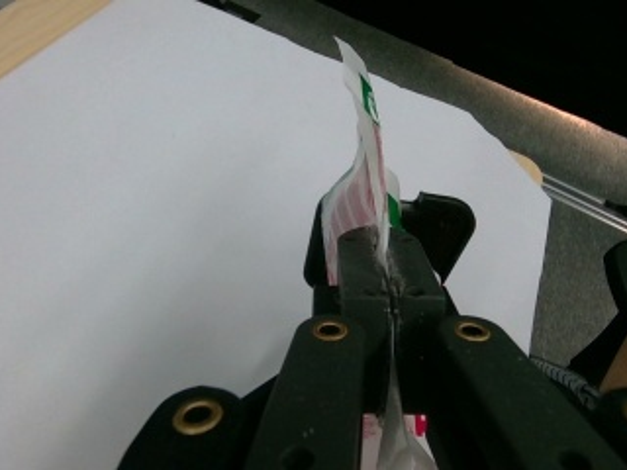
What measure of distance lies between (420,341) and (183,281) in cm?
26.5

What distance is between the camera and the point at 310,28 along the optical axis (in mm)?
1460

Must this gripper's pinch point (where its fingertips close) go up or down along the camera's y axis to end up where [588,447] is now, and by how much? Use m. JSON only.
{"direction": "down", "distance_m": 0.017}

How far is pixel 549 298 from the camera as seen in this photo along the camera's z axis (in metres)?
1.065

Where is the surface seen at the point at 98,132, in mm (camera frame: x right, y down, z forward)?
(-185, -89, 377)

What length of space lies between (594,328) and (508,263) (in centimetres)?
90.3

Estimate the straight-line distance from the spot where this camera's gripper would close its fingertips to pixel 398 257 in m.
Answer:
0.012

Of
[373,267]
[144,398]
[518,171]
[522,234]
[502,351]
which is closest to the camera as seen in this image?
[502,351]

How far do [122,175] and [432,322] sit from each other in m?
0.337

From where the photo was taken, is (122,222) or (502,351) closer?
(502,351)

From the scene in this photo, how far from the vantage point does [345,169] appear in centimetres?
39.1

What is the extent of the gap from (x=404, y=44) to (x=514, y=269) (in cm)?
134.3

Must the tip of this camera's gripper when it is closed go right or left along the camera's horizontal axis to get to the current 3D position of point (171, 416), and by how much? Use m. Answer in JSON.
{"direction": "left", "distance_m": 0.035}

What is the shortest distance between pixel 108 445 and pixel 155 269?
118 mm

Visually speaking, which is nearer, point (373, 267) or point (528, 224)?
point (373, 267)

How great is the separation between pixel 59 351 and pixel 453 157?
0.363 m

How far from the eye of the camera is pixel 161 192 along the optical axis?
35.5 cm

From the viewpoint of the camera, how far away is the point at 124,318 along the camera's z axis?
30.0cm

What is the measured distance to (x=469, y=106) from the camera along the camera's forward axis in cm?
138.1

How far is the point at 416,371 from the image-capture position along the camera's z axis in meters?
0.082

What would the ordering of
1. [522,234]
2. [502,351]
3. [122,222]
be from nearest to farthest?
1. [502,351]
2. [122,222]
3. [522,234]

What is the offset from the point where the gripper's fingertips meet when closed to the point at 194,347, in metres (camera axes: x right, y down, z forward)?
(-0.097, 0.070, 0.183)

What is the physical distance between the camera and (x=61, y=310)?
29.8cm

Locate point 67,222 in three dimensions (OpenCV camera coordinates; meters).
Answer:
(-0.186, -0.010, 0.331)

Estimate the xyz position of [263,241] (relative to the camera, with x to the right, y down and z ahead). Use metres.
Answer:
(-0.039, 0.005, 0.343)

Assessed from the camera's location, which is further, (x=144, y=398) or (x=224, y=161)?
(x=224, y=161)

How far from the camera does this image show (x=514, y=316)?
13.23 inches
